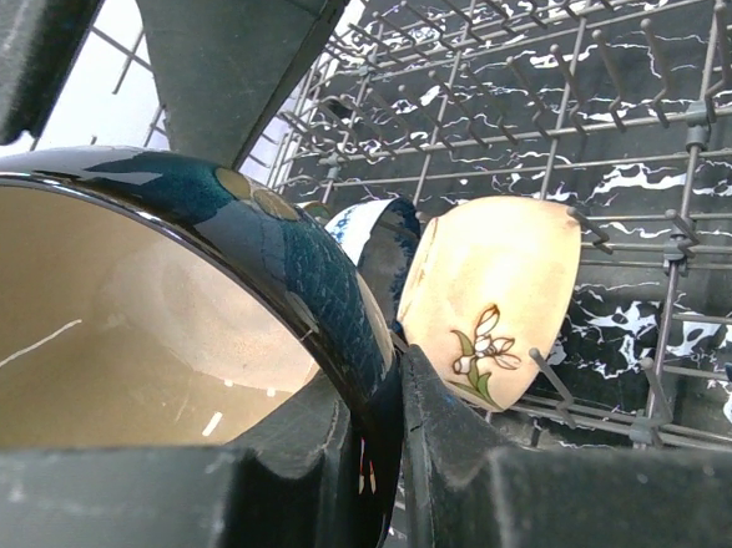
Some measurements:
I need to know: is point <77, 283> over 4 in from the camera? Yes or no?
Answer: Yes
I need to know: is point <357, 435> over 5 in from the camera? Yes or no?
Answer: No
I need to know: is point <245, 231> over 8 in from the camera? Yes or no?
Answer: No
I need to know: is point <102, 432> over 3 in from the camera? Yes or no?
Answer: Yes
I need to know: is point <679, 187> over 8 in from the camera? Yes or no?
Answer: Yes
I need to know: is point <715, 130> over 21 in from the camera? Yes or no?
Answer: No
